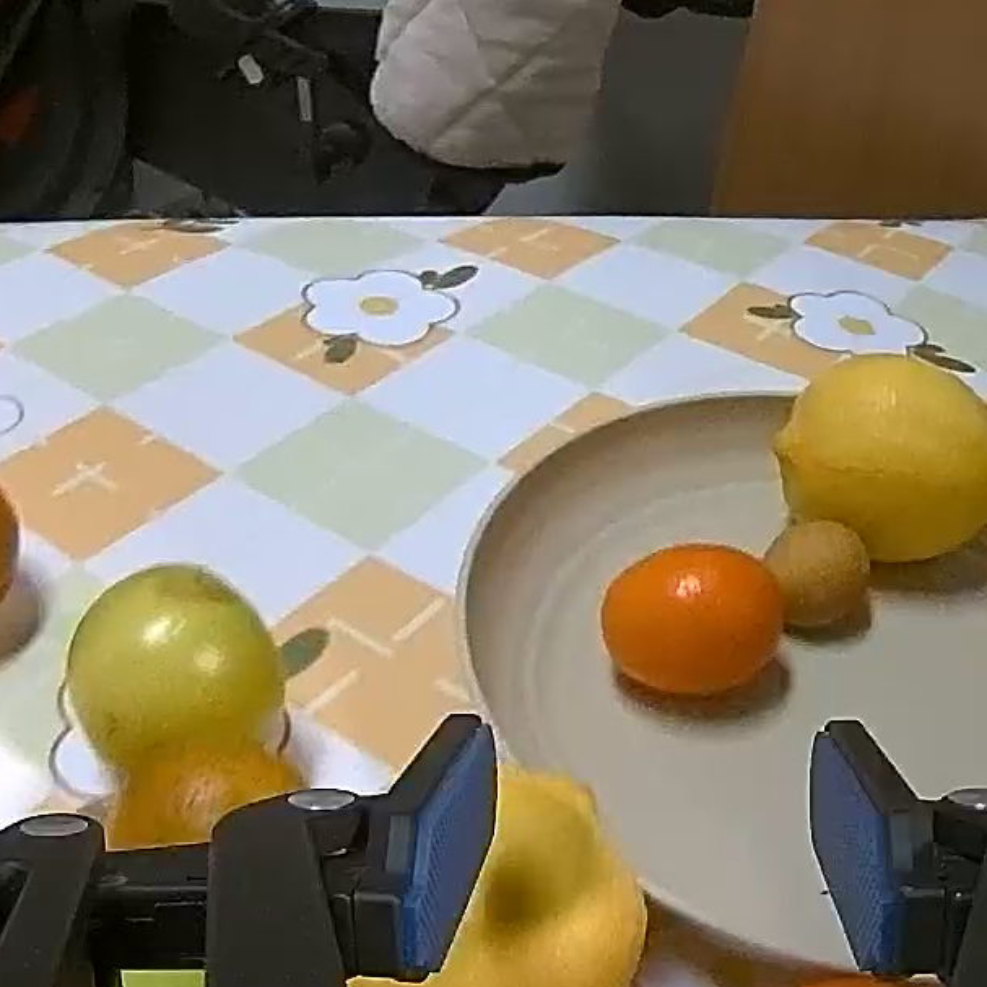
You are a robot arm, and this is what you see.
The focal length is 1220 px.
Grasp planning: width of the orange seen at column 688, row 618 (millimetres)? 42
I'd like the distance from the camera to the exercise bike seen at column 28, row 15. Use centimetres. 102.7
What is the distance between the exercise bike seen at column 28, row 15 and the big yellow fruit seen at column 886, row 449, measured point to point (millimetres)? 1071
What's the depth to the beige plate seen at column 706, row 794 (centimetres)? 26.3
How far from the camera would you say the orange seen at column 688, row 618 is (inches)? 10.7
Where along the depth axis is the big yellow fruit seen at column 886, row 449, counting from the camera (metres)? 0.309
